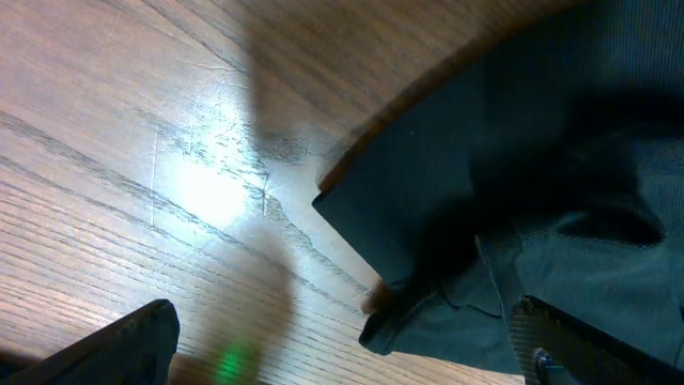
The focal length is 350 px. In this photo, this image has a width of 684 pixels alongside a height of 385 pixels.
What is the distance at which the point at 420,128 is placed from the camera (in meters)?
0.159

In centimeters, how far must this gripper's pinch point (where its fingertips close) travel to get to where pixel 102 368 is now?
5.4

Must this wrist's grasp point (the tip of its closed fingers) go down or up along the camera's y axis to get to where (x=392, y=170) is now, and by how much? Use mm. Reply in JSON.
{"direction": "up", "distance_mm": 44}

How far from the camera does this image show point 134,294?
18.6cm

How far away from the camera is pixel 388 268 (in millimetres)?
188

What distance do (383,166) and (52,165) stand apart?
151 mm

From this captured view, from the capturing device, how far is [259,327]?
0.202m

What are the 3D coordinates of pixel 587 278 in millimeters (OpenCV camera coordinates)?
(134, 47, 189)

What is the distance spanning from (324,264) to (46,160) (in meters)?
0.139

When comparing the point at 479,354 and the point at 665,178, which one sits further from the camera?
the point at 479,354

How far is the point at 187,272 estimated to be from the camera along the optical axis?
0.602ft

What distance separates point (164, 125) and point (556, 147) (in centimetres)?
18.1

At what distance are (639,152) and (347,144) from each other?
0.134 m

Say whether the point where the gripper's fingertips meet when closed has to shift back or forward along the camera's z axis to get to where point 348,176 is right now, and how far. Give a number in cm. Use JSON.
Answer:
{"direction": "forward", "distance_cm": 7.4}

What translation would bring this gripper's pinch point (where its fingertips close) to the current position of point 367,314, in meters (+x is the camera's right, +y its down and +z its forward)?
(0.014, 0.038, 0.109)

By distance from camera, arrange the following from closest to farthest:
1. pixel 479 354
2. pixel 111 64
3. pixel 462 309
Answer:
pixel 111 64 < pixel 462 309 < pixel 479 354

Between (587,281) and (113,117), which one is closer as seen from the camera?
(113,117)

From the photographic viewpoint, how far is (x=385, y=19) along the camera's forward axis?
14.3cm

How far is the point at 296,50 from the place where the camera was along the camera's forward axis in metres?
0.145

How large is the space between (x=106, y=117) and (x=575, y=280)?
24.8cm

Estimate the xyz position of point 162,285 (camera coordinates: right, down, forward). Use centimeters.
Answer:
(-9.7, 4.9, 18.5)

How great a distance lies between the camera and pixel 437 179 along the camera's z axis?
6.63 inches

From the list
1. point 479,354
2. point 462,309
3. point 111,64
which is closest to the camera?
point 111,64

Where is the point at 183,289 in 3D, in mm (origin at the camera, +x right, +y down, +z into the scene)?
(-88, 52, 188)

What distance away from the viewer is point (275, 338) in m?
0.206

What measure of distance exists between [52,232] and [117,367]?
0.139 meters

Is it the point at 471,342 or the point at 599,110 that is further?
the point at 471,342
